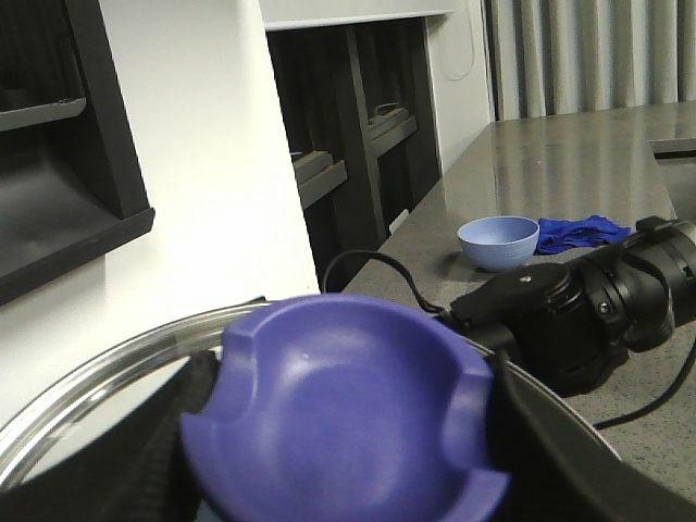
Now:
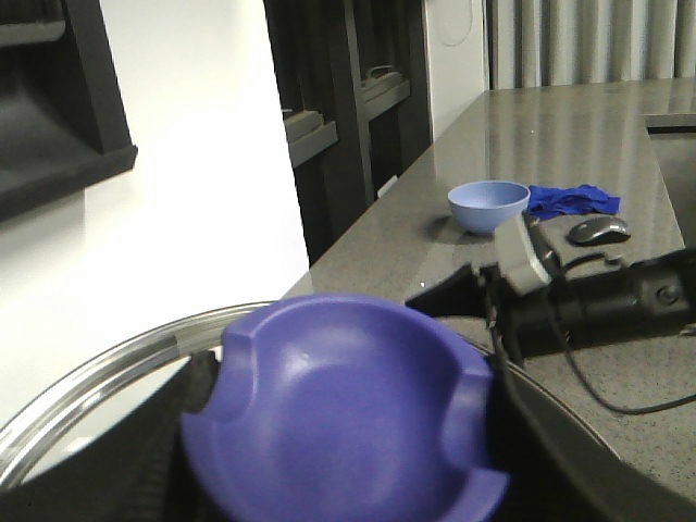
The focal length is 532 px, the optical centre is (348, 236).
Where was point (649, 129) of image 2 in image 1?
[657, 155]
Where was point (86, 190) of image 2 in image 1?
[107, 255]
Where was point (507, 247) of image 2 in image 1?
moved
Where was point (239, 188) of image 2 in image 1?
[253, 238]
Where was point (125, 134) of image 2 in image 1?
[143, 197]
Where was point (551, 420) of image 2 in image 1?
on the gripper
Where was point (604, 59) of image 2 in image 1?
[607, 86]
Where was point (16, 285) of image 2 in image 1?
[42, 348]
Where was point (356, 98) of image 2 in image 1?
[363, 136]
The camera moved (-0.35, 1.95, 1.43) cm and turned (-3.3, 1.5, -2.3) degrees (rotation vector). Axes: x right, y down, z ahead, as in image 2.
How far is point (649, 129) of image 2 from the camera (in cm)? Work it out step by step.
In image 1: (657, 155)
Lens distortion: small
Corrected for the turn = (657, 155) rotated by (3.3, -1.5, 2.3) degrees = (645, 137)
Disparity in y = 137 - 129 = 8 px, too small to triangulate
Depth by eye ≈ 156.8 cm
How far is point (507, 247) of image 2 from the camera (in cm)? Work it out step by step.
In image 1: it moved, so can't triangulate
Depth by eye ≈ 38.5 cm
